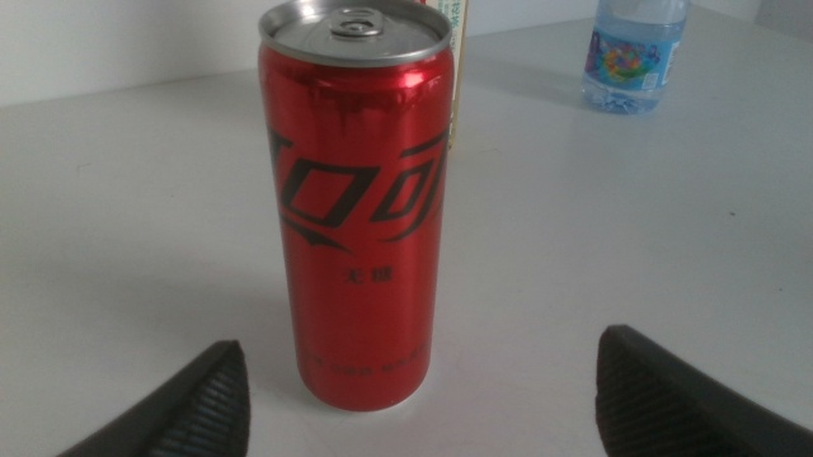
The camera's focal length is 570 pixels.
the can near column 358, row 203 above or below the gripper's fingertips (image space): above
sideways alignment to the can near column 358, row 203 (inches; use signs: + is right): -0.7
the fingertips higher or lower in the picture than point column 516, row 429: higher
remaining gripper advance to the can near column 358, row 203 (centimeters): 5.1
